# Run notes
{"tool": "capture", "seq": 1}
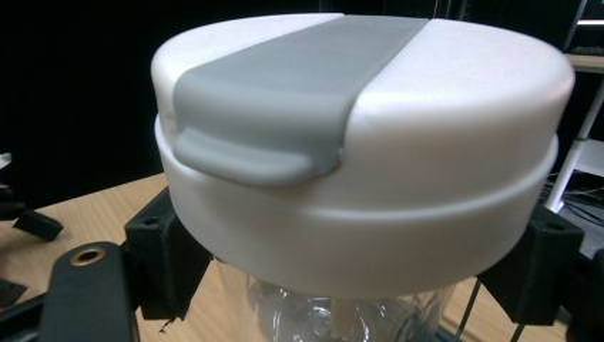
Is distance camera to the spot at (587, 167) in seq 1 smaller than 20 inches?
nope
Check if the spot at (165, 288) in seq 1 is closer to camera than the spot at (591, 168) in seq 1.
yep
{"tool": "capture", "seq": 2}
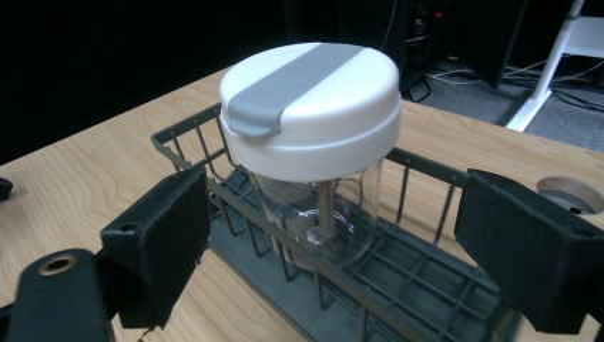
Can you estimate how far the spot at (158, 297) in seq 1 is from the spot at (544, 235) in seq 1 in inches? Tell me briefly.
Estimated: 3.4 inches.
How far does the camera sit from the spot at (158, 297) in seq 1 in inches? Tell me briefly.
Around 2.8 inches.
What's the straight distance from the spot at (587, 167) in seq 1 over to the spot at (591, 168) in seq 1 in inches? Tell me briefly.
approx 0.6 inches
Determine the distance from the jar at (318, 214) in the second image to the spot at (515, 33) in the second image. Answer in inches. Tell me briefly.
Approximately 62.1 inches.
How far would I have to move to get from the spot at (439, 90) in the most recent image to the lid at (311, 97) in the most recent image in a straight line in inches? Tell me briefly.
I get 72.7 inches.
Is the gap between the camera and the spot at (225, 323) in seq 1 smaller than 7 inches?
nope
